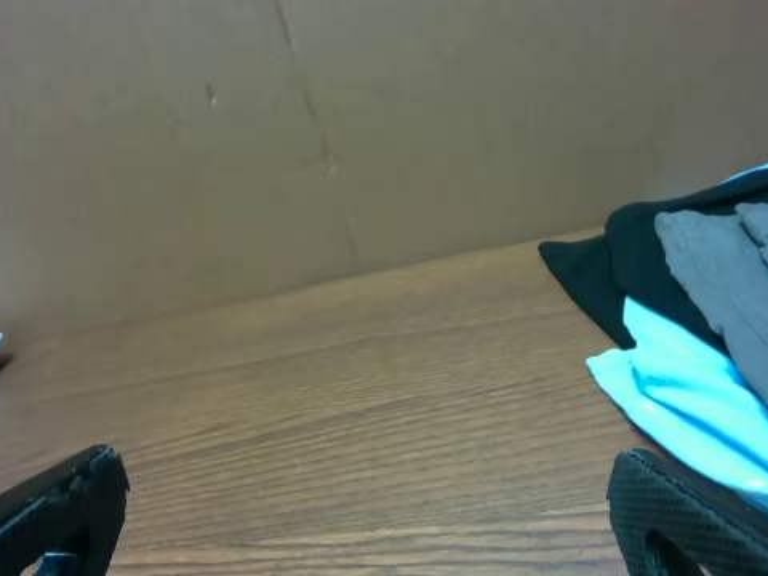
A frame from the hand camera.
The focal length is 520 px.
1. In which direction and by how much should the end effector translate sideways to align with the light-blue garment at [706, 424] in cm? A rough figure will do. Tell me briefly.
Approximately 19 centimeters to the right.
